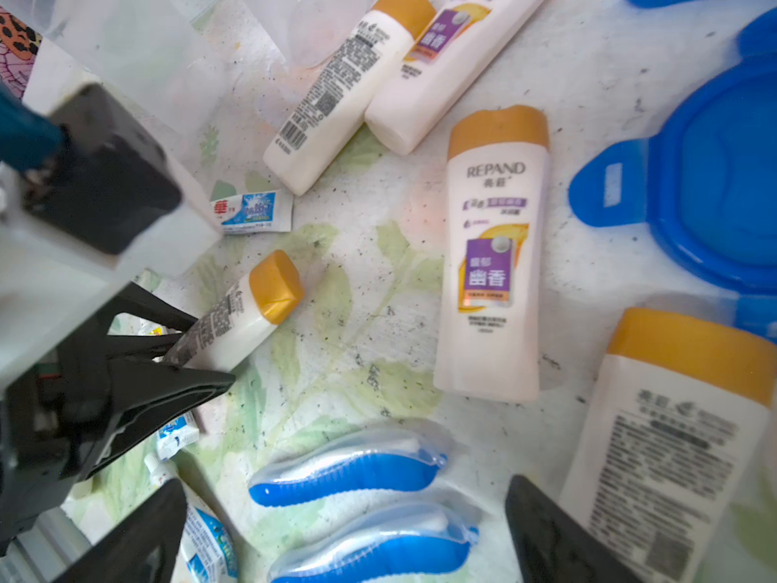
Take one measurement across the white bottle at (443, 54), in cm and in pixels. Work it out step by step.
Actual size ≈ 3.3 cm
Opposite edges: (422, 36), (473, 80)
Apparent size = sqrt((473 - 422)^2 + (80 - 36)^2) = 67 px
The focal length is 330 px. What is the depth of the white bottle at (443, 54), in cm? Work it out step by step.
Distance from the camera = focal length * actual size / apparent size = 330 * 3.3 / 67 = 16.3 cm
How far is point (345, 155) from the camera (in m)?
0.204
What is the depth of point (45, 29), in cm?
19.2
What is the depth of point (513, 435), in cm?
14.1
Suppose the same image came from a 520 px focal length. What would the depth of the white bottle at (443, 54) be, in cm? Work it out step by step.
Distance from the camera = focal length * actual size / apparent size = 520 * 3.3 / 67 = 25.6 cm
